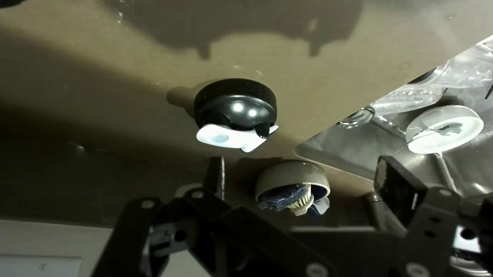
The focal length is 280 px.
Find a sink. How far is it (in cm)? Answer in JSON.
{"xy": [339, 149], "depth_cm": 56.3}
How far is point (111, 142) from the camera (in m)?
0.39
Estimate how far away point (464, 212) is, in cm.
11.0
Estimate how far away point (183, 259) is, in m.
0.43
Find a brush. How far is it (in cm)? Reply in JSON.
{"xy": [301, 201], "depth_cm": 47.6}
